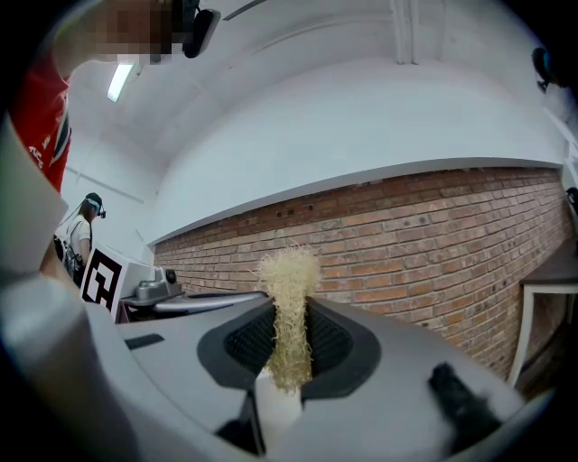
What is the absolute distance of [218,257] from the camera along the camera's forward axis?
948 millimetres

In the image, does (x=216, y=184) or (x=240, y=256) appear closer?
(x=240, y=256)

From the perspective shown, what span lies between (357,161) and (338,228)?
334mm

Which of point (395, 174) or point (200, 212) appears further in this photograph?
point (200, 212)

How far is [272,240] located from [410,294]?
29.23 inches

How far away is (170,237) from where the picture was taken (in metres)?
1.31

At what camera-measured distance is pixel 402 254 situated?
1.633ft

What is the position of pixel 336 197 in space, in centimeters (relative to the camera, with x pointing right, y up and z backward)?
(24.0, 18.1, -69.2)

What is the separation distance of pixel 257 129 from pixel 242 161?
0.35 m

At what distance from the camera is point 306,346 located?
3.50 inches

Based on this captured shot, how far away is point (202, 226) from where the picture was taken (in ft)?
3.73

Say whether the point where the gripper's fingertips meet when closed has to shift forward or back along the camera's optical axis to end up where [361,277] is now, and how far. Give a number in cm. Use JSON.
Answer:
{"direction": "forward", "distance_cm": 44.2}

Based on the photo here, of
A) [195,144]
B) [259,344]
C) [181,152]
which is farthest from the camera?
[181,152]

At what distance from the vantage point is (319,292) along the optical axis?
23.80 inches

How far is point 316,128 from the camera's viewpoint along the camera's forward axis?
699 mm

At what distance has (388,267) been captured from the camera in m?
0.51

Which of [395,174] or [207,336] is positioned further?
[395,174]

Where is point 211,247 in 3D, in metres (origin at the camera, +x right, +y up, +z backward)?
(-0.641, -0.134, -1.007)

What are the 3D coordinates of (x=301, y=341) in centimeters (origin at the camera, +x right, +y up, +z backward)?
(0.8, -8.6, -8.9)

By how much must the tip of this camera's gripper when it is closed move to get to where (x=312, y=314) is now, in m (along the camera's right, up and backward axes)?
(0.022, -0.008, 0.017)

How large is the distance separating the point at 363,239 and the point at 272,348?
2.001 feet

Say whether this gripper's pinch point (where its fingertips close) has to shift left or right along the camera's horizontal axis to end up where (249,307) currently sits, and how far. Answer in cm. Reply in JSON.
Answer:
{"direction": "left", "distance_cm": 2.0}

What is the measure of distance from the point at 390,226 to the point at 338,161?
39.0 centimetres

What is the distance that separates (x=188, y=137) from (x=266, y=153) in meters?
2.19

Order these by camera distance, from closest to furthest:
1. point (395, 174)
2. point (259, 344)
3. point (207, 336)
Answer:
point (207, 336) → point (259, 344) → point (395, 174)

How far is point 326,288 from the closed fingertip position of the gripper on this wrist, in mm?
563

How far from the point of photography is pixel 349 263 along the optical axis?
1.924 ft
